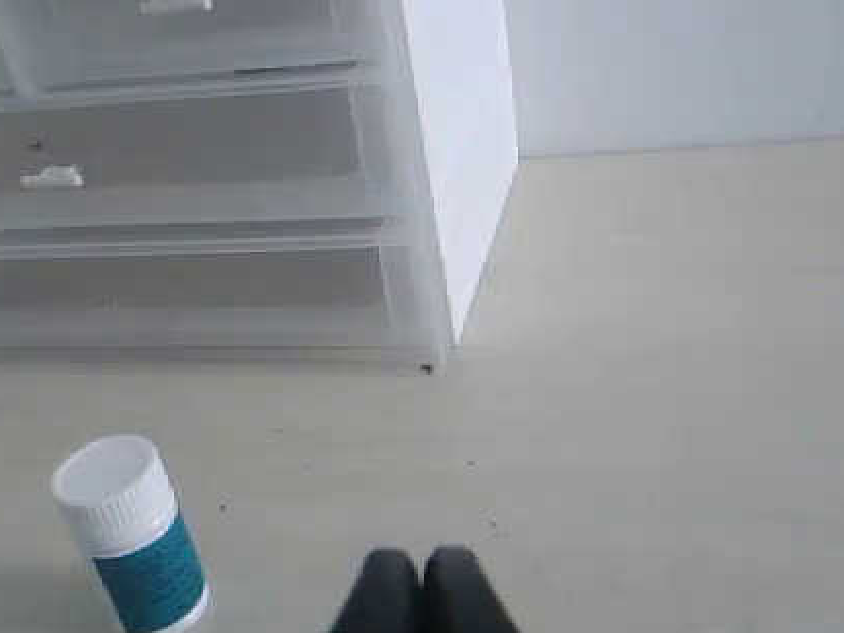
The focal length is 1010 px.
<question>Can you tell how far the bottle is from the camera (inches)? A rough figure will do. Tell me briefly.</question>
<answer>Looks like 14 in.</answer>
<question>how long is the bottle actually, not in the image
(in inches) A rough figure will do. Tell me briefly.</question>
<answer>3 in or so.</answer>
